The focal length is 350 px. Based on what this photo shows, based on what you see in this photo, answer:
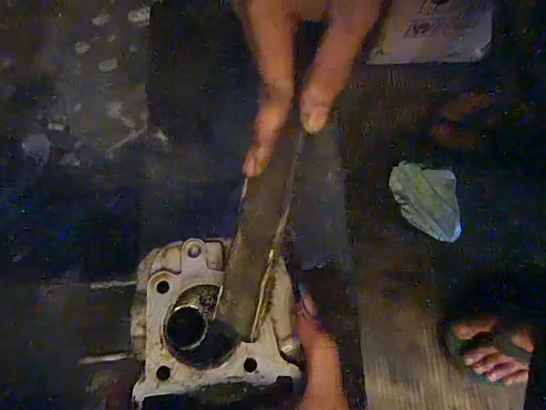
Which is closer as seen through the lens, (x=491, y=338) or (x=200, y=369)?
(x=200, y=369)

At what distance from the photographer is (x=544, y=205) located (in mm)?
498

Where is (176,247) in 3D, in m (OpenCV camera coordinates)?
(-0.063, 0.028, 0.233)

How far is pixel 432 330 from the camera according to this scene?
1.711 ft

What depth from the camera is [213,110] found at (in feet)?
1.209

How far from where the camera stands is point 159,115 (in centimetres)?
35.4

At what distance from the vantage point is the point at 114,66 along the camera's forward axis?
1.063ft

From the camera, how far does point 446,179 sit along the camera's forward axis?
1.779ft

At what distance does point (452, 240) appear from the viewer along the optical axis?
54.4 cm

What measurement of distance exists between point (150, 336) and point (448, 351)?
1.487 ft

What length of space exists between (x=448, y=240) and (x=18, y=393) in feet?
1.796

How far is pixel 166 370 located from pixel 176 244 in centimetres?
7.6

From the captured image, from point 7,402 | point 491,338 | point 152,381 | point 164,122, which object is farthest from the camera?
point 491,338

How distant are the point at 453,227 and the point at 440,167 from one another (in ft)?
0.305

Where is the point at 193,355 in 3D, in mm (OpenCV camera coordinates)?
(-48, 91, 215)

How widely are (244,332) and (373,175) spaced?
0.421 m

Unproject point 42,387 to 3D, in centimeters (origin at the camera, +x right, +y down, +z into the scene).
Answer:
(-18.3, 14.5, 28.1)

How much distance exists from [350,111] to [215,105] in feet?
0.765

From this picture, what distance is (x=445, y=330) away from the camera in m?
0.517

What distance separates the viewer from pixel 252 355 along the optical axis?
214 millimetres

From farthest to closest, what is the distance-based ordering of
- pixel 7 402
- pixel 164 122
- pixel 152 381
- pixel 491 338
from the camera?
1. pixel 491 338
2. pixel 164 122
3. pixel 7 402
4. pixel 152 381

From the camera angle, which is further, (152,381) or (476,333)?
(476,333)

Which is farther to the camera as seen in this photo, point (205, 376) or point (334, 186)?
point (334, 186)
